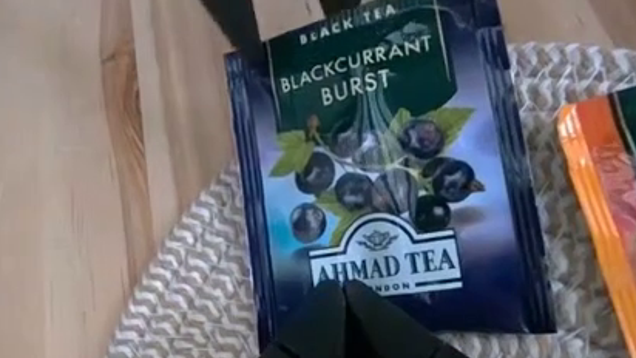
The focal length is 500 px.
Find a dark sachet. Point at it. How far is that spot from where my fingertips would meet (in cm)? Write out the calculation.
Where the fingertips would meet: pixel (347, 299), depth ≈ 10.9 cm
Dark sachet: pixel (386, 176), depth ≈ 10.4 cm
Forward = object depth - fingertip depth = 10.4 - 10.9 = -0.5 cm
Right of the fingertips ≈ 0.8 cm
Down from the fingertips ≈ -2.6 cm
Total distance = √(forward² + right² + down²) = √((-0.5)² + 0.8² + (-2.6)²) = 2.8 cm
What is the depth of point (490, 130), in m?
0.097
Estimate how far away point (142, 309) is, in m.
0.120
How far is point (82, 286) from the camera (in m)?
0.134
